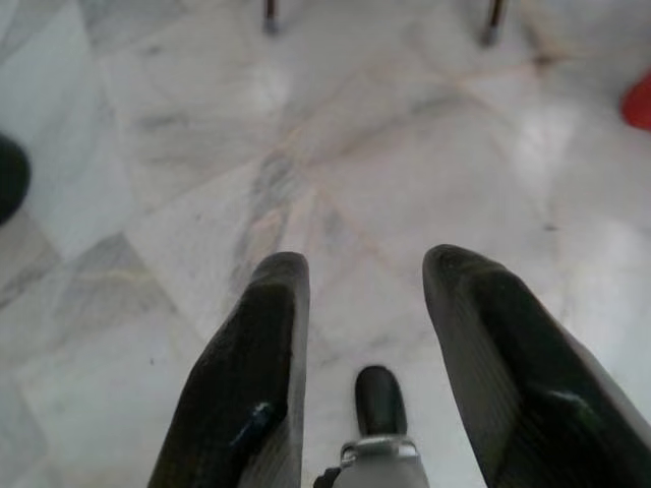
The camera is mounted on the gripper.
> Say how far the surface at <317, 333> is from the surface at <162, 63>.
64.6 centimeters
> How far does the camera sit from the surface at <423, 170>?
73.9 centimeters
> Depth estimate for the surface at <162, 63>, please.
86.0 centimeters
